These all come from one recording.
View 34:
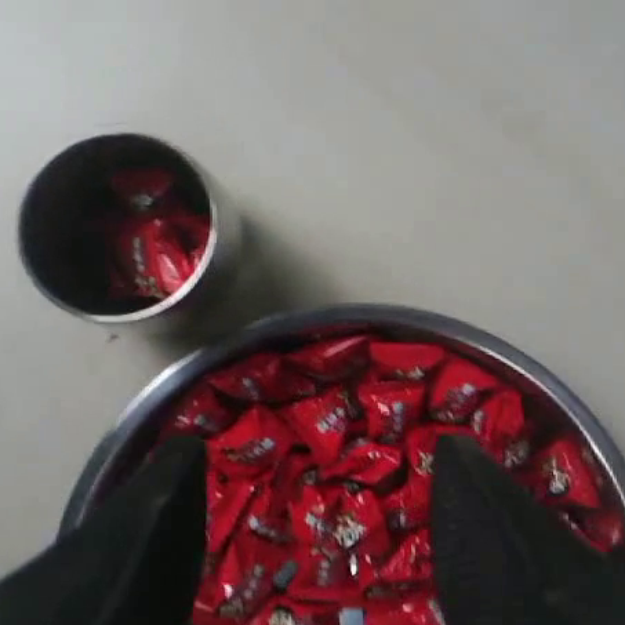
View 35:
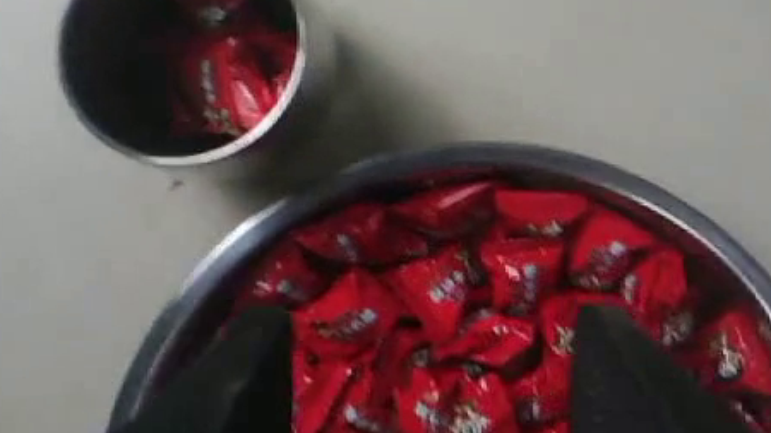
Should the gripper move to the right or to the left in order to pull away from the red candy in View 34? Left.
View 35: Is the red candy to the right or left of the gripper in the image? Right.
